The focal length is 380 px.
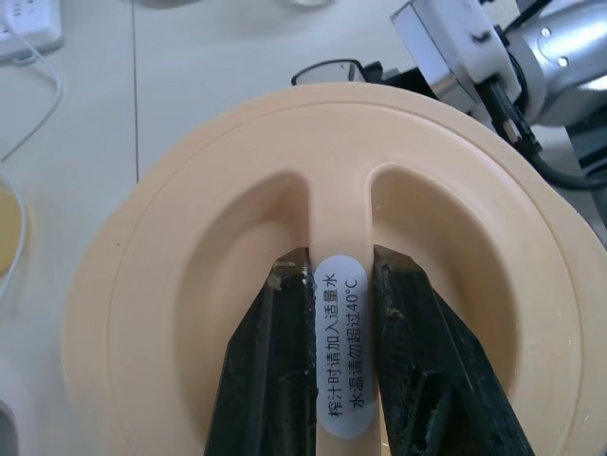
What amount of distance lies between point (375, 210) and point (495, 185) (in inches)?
1.31

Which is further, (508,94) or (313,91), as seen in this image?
(508,94)

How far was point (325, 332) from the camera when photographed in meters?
0.083

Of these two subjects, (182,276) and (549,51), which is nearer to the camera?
(182,276)

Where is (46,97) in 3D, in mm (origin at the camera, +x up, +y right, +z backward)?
(132, -254, -367)

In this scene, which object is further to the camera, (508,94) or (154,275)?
(508,94)

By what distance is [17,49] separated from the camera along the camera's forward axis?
0.367 m

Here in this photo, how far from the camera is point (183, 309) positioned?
0.097 m

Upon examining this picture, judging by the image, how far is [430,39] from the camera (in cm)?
14.7

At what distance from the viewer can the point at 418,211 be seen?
0.360 ft

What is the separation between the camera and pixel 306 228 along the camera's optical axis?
0.105 m

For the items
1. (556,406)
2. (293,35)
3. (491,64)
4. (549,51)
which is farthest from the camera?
(293,35)

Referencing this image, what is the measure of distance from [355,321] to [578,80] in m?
0.197

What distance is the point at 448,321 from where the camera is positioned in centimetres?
6.9

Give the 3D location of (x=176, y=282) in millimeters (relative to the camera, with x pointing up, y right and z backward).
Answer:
(-13, -32, -95)

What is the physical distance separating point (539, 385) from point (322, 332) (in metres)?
0.052

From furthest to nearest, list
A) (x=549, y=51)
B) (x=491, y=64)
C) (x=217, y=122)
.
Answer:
1. (x=549, y=51)
2. (x=491, y=64)
3. (x=217, y=122)

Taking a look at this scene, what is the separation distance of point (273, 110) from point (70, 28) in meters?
0.408

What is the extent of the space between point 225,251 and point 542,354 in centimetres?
8.6

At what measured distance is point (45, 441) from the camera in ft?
0.916

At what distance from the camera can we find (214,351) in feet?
0.345

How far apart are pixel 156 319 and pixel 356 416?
0.053 m

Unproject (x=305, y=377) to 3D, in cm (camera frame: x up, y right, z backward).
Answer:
(-2.4, 0.1, -6.1)
